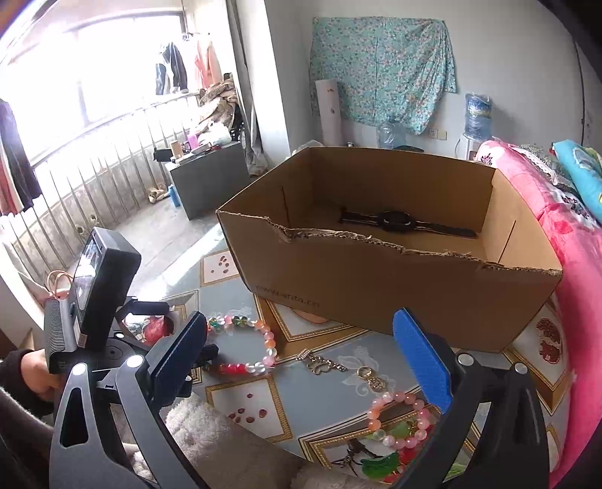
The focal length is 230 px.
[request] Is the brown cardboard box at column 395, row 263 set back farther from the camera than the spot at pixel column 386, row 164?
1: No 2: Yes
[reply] 1
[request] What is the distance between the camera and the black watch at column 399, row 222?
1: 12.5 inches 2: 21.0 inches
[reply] 1
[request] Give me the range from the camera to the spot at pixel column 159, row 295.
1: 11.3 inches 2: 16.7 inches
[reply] 1
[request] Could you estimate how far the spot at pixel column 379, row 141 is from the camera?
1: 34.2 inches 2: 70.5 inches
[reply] 2
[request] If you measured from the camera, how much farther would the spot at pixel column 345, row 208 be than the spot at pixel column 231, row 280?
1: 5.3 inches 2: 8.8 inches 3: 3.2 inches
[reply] 3
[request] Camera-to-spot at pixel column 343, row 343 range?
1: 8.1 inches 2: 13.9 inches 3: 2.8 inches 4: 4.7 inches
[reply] 1
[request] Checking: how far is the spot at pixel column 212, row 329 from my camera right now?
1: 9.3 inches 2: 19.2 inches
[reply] 1
